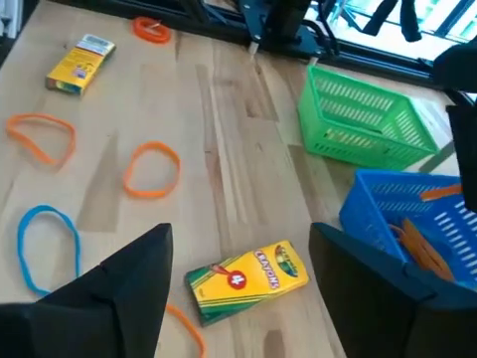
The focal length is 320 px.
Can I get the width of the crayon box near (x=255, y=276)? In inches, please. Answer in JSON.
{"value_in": 1.4}
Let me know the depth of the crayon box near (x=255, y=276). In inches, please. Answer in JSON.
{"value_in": 9.7}
